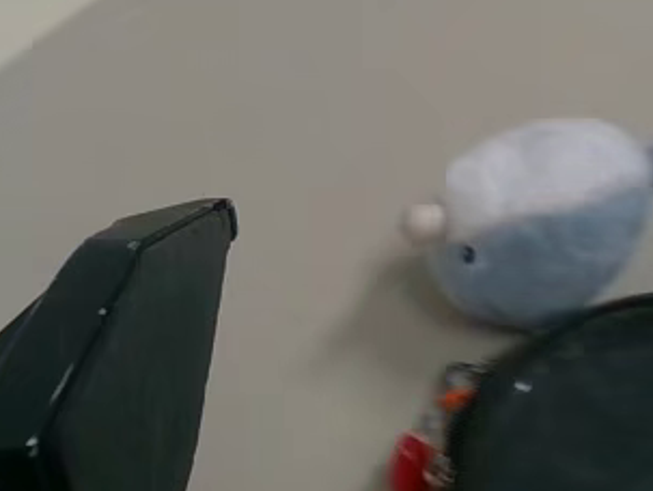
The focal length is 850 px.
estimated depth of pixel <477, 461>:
24.1 centimeters.
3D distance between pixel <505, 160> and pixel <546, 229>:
2.9 centimeters.
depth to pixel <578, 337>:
26.6 centimeters.
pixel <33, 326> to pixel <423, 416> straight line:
21.2 centimeters.
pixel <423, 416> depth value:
27.3 centimeters.
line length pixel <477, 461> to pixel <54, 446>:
19.2 centimeters.
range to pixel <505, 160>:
27.6 centimeters.
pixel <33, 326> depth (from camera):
7.3 centimeters.
